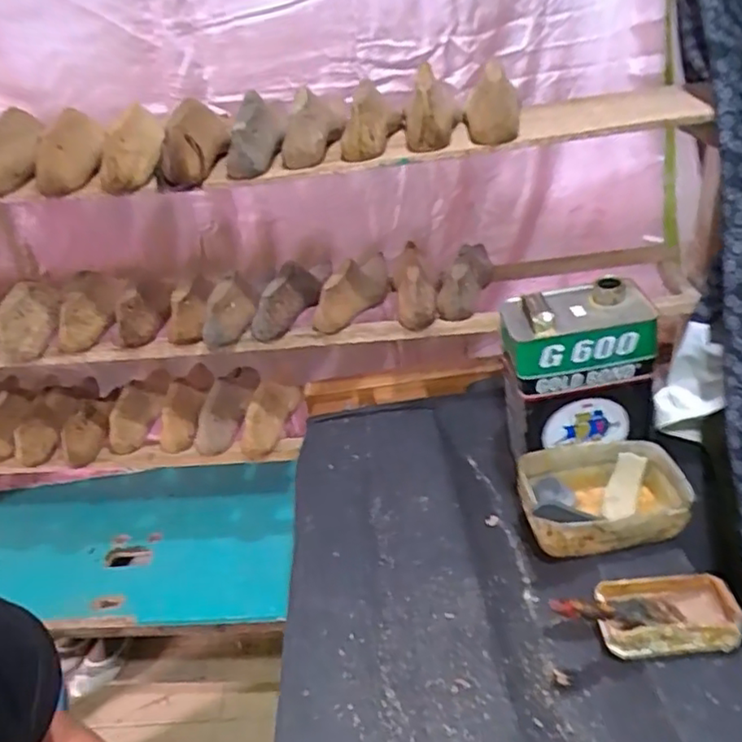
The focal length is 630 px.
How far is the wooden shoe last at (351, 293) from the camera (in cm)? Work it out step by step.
Edges: (312, 321), (388, 270)
Real size across the view ~ 13.6 cm
Apparent size = sqrt((388 - 312)**2 + (321 - 270)**2) = 92 px
Depth = focal length * real size / apparent size = 630 * 13.6 / 92 = 93.1 cm
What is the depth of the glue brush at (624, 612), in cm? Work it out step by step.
Edges: (557, 614), (680, 611)
Real size across the view ~ 11.8 cm
Apparent size = sqrt((680 - 557)**2 + (614 - 611)**2) = 123 px
Depth = focal length * real size / apparent size = 630 * 11.8 / 123 = 60.4 cm
